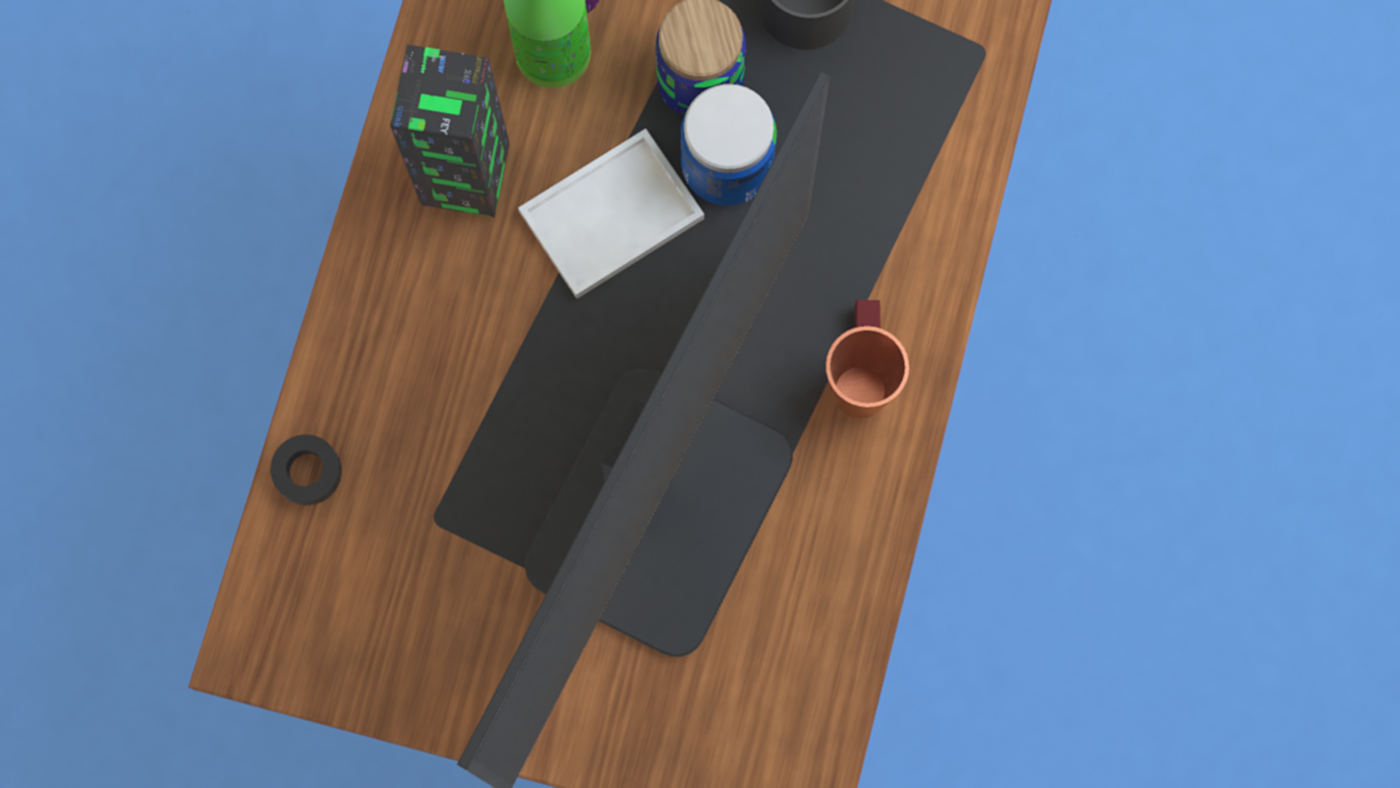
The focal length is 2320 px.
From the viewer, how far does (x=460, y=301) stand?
206.7 centimetres

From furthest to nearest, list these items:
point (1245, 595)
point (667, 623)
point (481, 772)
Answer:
1. point (1245, 595)
2. point (667, 623)
3. point (481, 772)

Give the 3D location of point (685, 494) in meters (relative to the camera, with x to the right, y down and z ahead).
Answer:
(-0.013, 0.088, 2.018)

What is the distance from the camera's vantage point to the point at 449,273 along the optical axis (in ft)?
6.80

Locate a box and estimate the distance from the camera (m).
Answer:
(451, 130), 1.874 m

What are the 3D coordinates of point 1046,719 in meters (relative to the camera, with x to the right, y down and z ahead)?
(0.409, 0.384, 2.734)

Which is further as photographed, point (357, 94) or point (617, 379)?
point (357, 94)

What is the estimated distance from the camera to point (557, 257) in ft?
6.76

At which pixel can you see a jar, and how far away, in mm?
[727, 144], 1991 mm

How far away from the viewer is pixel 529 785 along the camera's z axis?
271.7 cm

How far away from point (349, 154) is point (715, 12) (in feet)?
3.24

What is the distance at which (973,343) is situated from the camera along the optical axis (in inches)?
111.59

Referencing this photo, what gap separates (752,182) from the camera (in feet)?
6.67

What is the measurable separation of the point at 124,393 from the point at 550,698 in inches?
45.66

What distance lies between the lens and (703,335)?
1674 mm

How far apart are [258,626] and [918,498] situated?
584 mm

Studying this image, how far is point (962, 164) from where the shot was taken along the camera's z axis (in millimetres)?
2095

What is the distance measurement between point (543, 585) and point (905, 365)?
36.5 cm

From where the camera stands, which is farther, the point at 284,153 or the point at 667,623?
the point at 284,153
